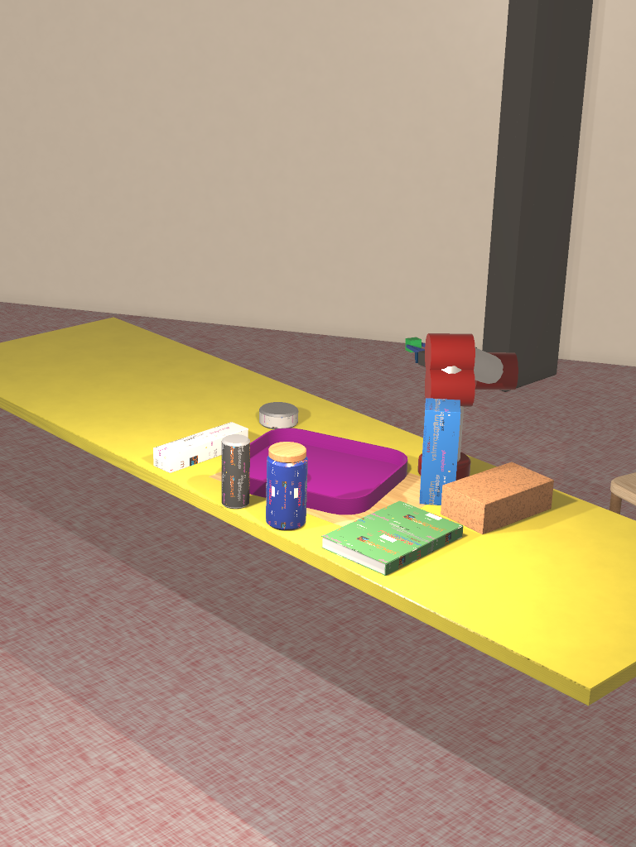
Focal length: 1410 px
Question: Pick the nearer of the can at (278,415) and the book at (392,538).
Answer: the book

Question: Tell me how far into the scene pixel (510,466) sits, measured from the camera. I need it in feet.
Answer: about 8.9 feet

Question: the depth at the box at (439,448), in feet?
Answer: about 8.7 feet

